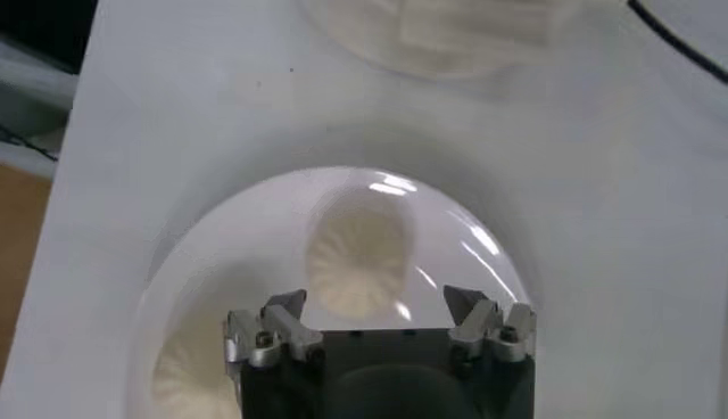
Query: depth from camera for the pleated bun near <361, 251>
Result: Roughly 0.271 metres.
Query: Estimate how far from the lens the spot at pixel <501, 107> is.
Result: Roughly 0.340 metres.
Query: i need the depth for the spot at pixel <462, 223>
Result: Roughly 0.304 metres.
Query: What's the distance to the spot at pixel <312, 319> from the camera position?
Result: Roughly 0.301 metres.
